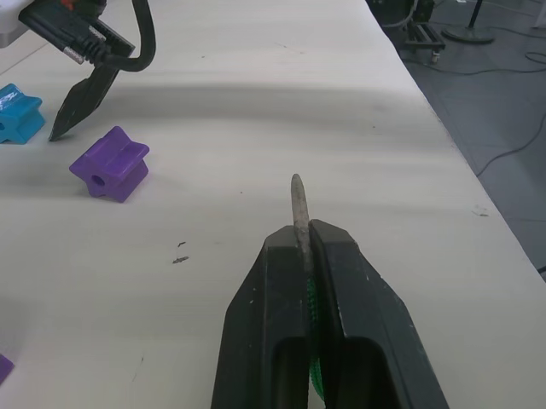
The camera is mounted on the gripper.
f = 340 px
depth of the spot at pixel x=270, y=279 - 7 cm
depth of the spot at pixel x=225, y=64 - 33 cm
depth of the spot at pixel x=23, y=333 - 13 cm
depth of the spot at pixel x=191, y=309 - 14 cm
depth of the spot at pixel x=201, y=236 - 17 cm
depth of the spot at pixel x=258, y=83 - 30 cm
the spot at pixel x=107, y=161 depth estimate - 18 cm
